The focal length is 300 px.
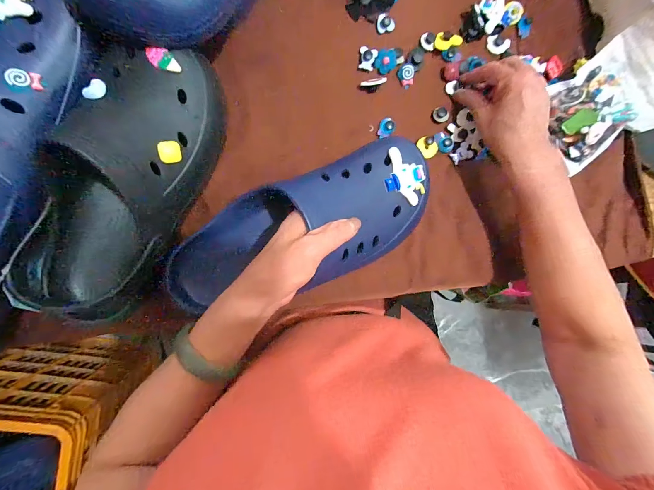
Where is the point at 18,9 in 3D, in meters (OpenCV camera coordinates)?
(-0.247, -0.189, 0.243)

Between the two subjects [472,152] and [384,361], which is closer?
[384,361]

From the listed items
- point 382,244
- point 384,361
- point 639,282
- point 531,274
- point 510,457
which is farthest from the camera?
point 639,282

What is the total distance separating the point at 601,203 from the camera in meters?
0.376

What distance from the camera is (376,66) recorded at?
1.153 ft

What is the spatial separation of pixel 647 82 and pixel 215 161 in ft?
1.569

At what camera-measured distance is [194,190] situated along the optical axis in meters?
0.302

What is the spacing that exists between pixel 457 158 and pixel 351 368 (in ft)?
0.885

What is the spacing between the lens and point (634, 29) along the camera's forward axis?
332mm

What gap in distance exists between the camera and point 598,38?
15.09 inches

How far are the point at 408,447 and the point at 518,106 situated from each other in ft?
1.016

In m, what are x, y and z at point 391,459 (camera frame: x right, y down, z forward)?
(0.037, 0.122, 0.174)

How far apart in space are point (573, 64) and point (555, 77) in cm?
4.4

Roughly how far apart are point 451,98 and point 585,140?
0.160m

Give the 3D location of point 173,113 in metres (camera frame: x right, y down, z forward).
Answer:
(-0.138, -0.119, 0.274)

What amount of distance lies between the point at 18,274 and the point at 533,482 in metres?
0.393

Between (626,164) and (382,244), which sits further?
(626,164)

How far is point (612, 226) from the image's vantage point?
0.379m

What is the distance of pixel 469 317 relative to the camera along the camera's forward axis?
105.1 cm

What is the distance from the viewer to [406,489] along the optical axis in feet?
0.532

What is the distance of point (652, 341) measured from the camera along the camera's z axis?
0.647m

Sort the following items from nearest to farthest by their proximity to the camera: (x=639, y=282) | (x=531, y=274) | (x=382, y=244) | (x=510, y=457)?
(x=510, y=457) < (x=382, y=244) < (x=531, y=274) < (x=639, y=282)
